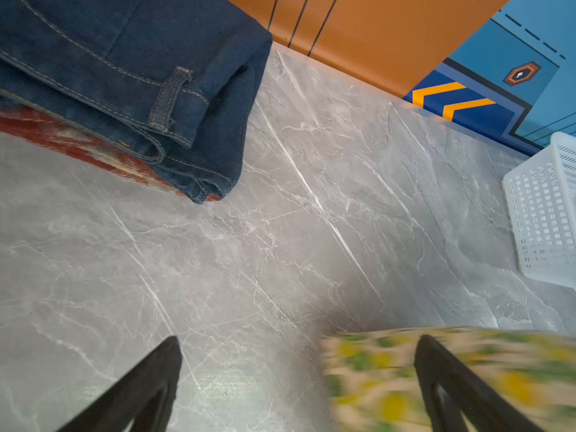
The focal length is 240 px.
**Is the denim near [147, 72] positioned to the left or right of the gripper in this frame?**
Left

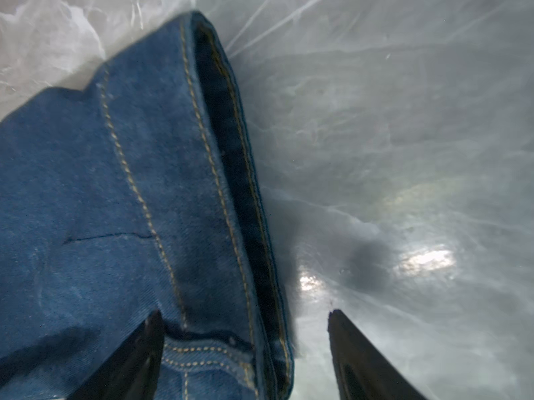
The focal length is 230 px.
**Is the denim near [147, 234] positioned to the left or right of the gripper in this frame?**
Left

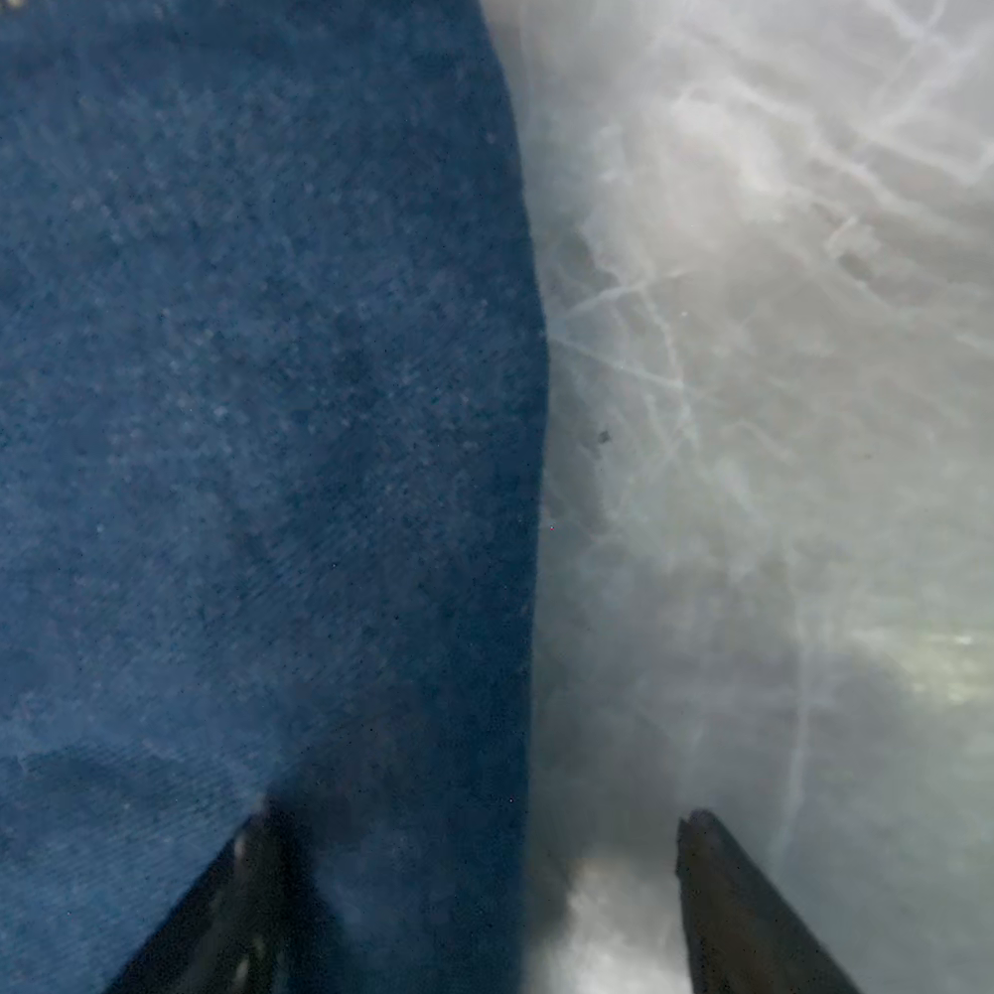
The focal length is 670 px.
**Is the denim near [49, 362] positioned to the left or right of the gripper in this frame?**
Left

